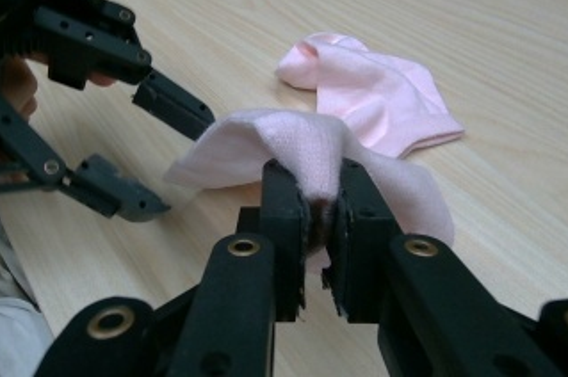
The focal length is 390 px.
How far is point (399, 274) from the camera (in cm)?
6.7
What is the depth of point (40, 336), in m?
0.224
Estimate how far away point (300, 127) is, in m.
0.101
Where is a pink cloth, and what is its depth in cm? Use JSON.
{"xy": [376, 88], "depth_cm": 24.5}
